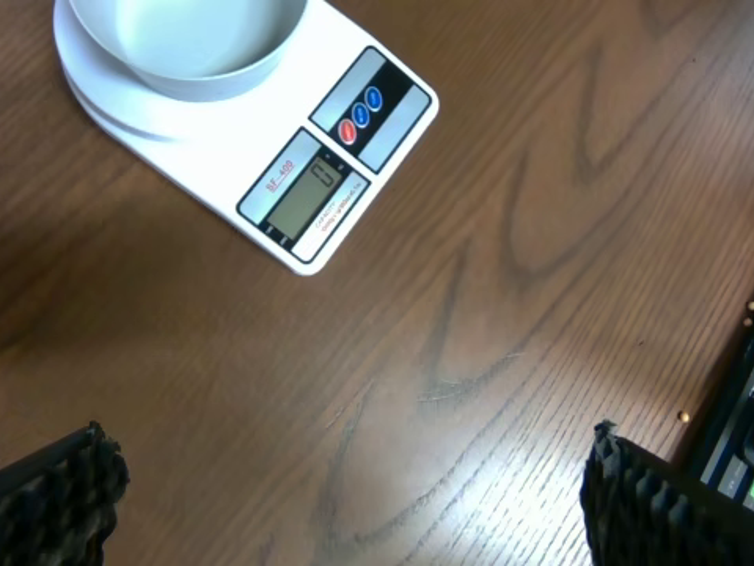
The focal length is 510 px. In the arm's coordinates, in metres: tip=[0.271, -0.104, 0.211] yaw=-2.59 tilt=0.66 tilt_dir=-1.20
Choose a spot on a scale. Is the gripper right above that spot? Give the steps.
Scale: at (285, 154)
Going straight down, the gripper lands at: (305, 406)
Gap right in the image ≈ -0.018 m
Gap up in the image ≈ 0.150 m
Image right, in the arm's axes = (cos(yaw), sin(yaw)) = (cos(-2.59), sin(-2.59)) = (-0.852, -0.524)
Image up, in the arm's axes = (-sin(yaw), cos(yaw)) = (0.524, -0.852)
Move = gap right · image right + gap up · image up = -0.018 · (-0.852, -0.524) + 0.150 · (0.524, -0.852) = (0.094, -0.118) m
Goal = tip + move = (0.271, -0.104) + (0.094, -0.118) = (0.365, -0.222) m
Length of the move = √(0.094² + (-0.118)²) = 0.151 m
Lined up (within 0.02 m)? 0.151 ≥ 0.02, so no
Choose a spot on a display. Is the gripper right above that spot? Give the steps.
Display: at (310, 191)
Going straight down, the gripper lands at: (305, 406)
Gap right in the image ≈ -0.002 m
Gap up in the image ≈ 0.129 m
Image right, in the arm's axes = (cos(yaw), sin(yaw)) = (cos(-2.59), sin(-2.59)) = (-0.852, -0.524)
Image up, in the arm's axes = (-sin(yaw), cos(yaw)) = (0.524, -0.852)
Move = gap right · image right + gap up · image up = -0.002 · (-0.852, -0.524) + 0.129 · (0.524, -0.852) = (0.069, -0.109) m
Goal = tip + move = (0.271, -0.104) + (0.069, -0.109) = (0.340, -0.213) m
Length of the move = √(0.069² + (-0.109)²) = 0.129 m
Lined up (within 0.02 m)? 0.129 ≥ 0.02, so no
